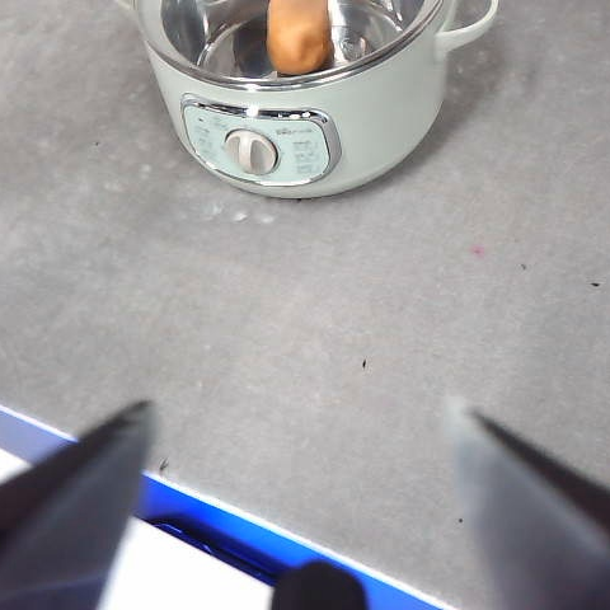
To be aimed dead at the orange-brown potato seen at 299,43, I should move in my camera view up.
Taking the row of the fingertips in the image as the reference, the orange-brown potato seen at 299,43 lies above it.
